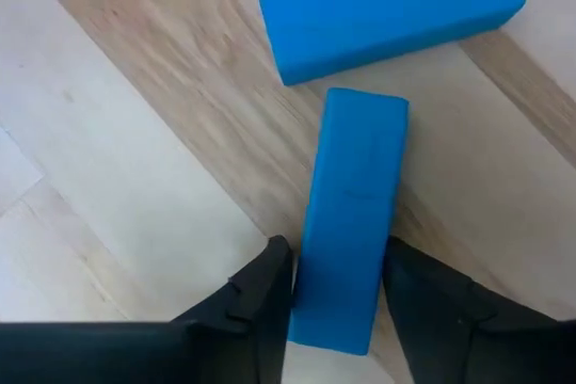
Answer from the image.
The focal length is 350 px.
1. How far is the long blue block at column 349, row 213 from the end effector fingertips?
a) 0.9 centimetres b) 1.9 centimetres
b
